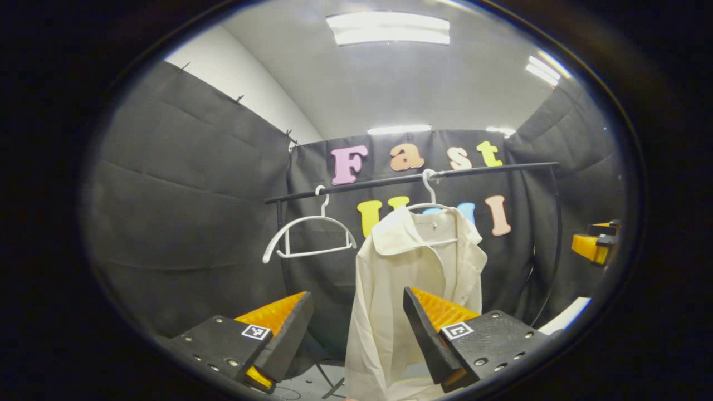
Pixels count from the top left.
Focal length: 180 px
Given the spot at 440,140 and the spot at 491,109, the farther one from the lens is the spot at 491,109.
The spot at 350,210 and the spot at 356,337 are 36.2 in apart.
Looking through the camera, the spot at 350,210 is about 44.4 in away.
